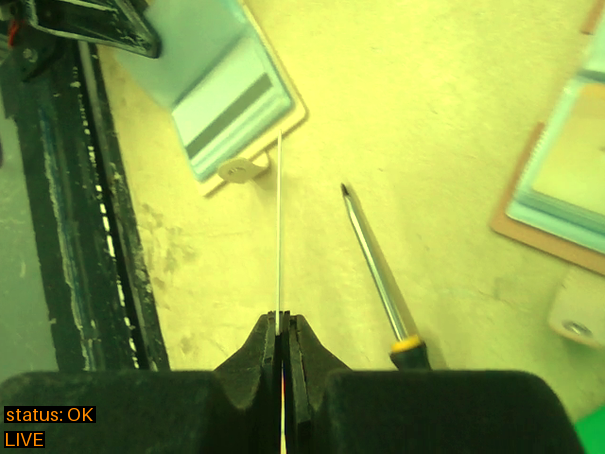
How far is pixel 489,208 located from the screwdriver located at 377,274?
Roughly 71 mm.
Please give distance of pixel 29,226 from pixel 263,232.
Roughly 293 mm.
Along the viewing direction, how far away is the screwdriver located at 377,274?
Roughly 243 mm.
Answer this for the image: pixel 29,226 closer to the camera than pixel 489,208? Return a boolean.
False
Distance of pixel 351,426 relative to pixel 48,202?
Roughly 460 mm.
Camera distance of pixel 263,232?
Roughly 291 mm.
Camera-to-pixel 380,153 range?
Roughly 251 mm.
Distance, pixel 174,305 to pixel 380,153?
Roughly 204 mm.
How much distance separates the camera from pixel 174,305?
Roughly 332 mm.
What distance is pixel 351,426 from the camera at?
Roughly 31 mm.
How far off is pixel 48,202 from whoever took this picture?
Roughly 407 mm.
